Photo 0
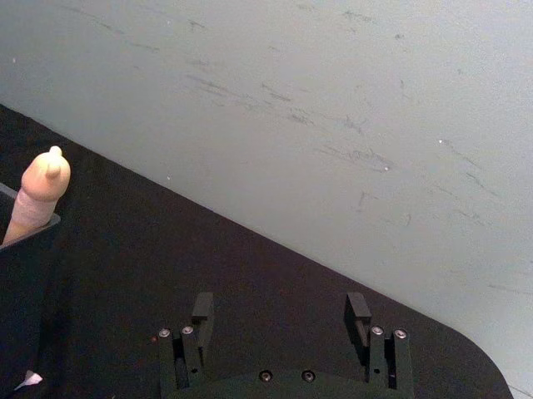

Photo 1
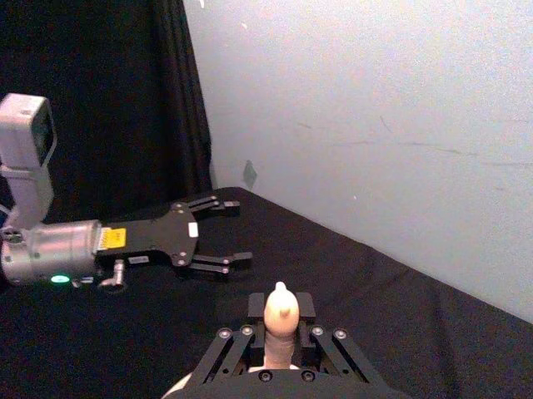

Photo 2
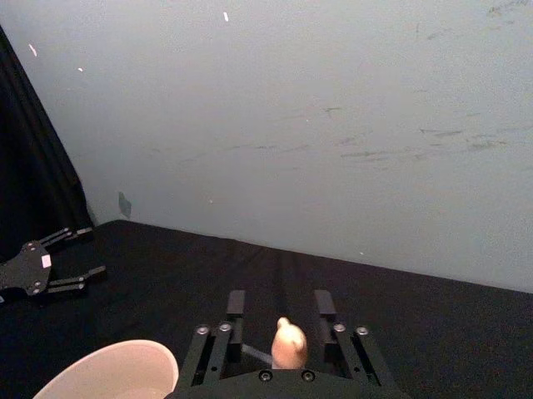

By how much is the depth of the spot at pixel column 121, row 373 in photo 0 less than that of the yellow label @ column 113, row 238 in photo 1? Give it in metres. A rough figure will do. 0.07
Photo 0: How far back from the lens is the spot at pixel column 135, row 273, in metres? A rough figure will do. 0.33
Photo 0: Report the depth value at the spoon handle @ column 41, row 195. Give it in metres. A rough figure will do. 0.14
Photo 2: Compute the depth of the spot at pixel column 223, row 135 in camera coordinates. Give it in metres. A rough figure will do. 0.53
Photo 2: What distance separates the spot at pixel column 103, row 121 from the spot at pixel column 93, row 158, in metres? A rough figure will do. 0.15
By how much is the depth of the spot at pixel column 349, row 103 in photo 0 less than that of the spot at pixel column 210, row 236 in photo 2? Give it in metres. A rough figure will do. 0.28
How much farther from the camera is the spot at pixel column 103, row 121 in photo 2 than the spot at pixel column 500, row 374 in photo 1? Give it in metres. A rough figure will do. 0.42
